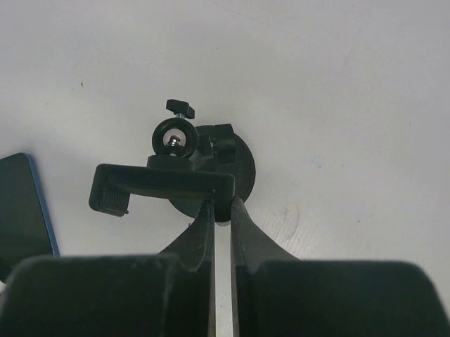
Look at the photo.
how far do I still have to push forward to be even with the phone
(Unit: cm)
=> 6.4
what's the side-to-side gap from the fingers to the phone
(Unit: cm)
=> left 23.3
